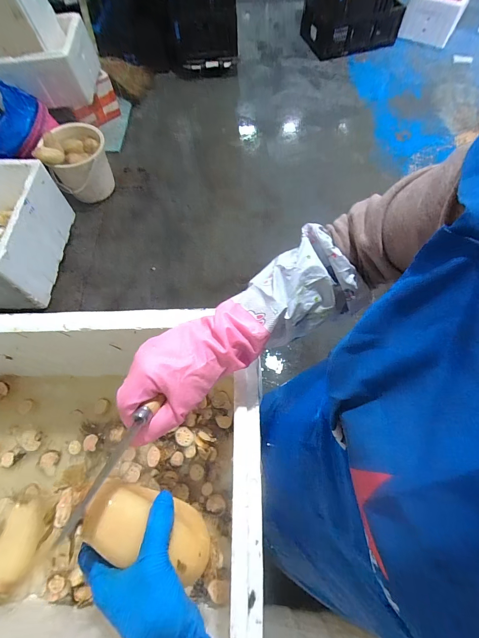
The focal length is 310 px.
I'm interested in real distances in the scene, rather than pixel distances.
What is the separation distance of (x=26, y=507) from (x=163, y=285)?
112.6 cm

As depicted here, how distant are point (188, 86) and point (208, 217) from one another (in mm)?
868

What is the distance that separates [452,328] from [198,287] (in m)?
1.47

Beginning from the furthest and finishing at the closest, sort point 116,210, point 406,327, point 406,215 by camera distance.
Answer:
point 116,210 > point 406,215 > point 406,327

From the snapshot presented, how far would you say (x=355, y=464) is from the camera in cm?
23.3

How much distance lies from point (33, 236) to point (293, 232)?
4.665 ft

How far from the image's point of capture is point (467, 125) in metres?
2.00

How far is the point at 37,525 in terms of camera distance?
528 mm

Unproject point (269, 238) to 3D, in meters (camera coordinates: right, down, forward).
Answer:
(0.191, -0.521, 2.013)

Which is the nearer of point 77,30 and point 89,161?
point 89,161

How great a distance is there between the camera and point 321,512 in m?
0.31

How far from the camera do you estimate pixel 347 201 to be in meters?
1.89

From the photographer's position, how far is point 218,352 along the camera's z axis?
323mm

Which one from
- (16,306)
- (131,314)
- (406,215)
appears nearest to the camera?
(406,215)

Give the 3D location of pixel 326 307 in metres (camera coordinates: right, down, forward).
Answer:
(0.096, -0.013, 0.343)

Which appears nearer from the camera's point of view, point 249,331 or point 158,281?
point 249,331

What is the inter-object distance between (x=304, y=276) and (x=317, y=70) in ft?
8.83

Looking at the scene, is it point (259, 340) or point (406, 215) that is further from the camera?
point (259, 340)

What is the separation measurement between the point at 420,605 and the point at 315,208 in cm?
196.2

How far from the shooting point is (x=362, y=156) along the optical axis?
1.89m

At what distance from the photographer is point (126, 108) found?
2132 mm

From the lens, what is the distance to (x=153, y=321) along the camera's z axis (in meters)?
0.45

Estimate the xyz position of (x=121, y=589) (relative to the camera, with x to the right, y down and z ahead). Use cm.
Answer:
(-9.6, 22.2, 25.5)
